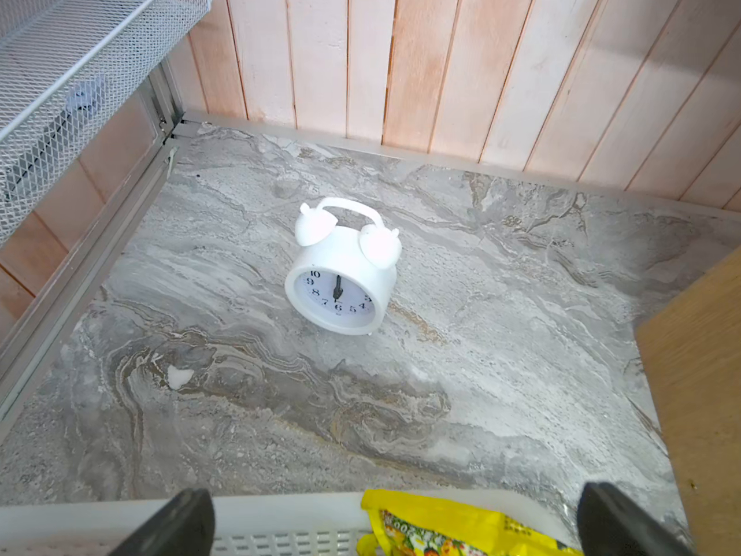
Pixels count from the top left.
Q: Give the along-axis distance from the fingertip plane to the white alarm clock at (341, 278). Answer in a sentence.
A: In the pointing direction, the distance still to close between the jaws and the white alarm clock at (341, 278) is 21.4 cm.
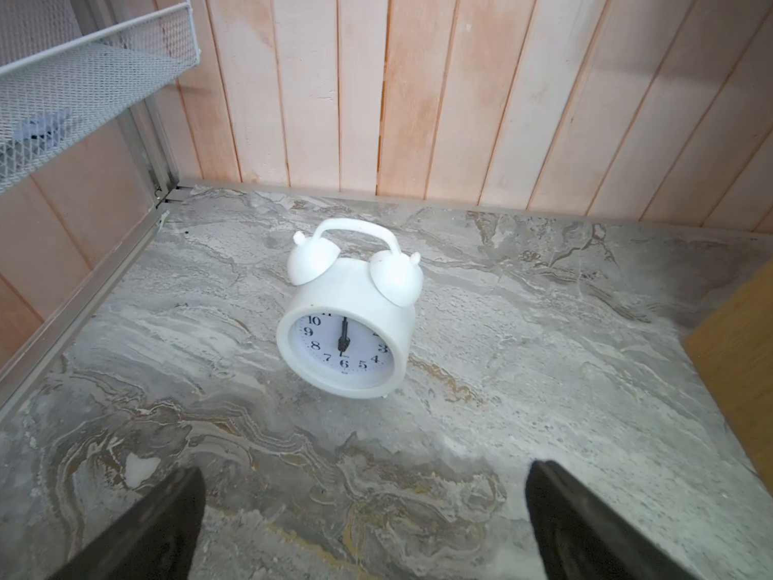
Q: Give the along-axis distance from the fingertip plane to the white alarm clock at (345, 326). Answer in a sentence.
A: In the pointing direction, the distance still to close between the jaws and the white alarm clock at (345, 326) is 11.2 cm.
